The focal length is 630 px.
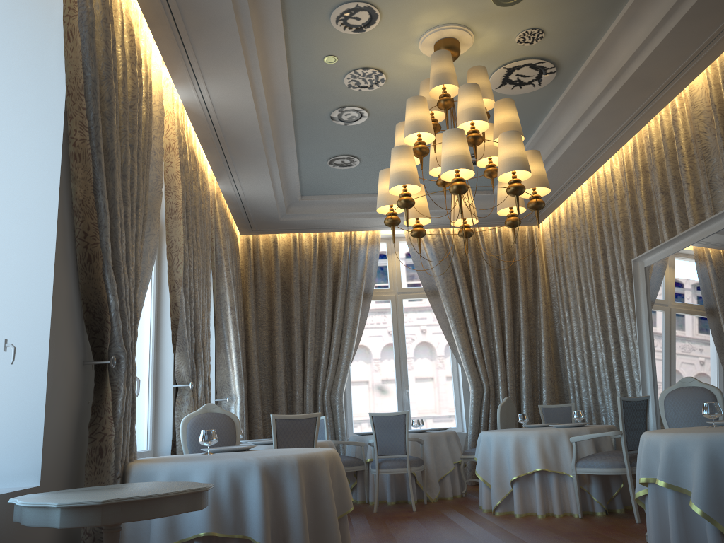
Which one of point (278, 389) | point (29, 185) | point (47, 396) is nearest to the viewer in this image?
point (47, 396)

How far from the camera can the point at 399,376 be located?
33.5ft

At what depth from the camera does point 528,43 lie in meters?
5.78

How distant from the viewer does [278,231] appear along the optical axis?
10070mm

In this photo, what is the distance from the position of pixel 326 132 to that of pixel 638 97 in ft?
11.1

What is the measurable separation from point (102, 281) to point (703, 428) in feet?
13.2

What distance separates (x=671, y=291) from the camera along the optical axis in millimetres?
6376

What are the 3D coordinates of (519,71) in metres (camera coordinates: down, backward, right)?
(-1.99, -6.21, 1.56)

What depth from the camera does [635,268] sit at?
23.1ft

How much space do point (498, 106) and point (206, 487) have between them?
393cm

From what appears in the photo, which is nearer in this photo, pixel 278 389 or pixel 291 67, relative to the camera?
pixel 291 67

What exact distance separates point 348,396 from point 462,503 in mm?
3025

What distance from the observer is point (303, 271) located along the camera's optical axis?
1030cm

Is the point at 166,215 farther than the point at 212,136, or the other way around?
the point at 212,136

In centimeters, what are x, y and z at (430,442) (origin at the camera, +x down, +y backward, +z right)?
(218, -799, 87)

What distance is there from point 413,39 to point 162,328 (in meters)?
3.65

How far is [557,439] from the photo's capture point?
6304 mm

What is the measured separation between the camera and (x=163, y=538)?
3411mm

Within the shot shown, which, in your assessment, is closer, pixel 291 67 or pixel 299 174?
pixel 291 67

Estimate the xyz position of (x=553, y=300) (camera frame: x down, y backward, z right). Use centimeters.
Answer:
(47, -1029, 315)

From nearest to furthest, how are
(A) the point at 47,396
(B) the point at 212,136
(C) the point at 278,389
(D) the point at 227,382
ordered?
(A) the point at 47,396 < (B) the point at 212,136 < (D) the point at 227,382 < (C) the point at 278,389

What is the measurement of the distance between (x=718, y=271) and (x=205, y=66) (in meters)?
4.88

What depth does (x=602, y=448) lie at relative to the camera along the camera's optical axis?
6.37 metres
